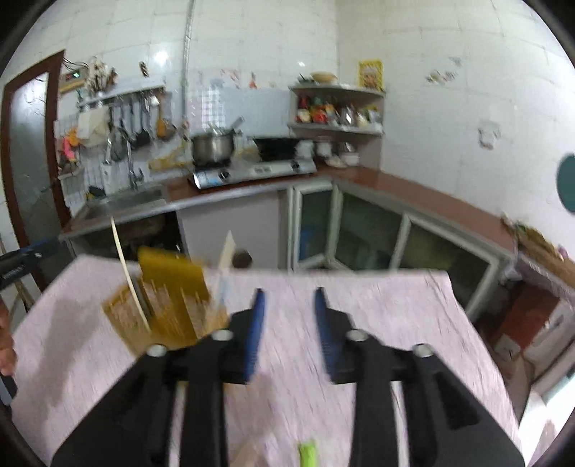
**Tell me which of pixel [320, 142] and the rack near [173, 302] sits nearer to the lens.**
rack near [173, 302]

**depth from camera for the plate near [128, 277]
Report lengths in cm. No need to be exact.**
23

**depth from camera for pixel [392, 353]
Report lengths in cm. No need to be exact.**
7

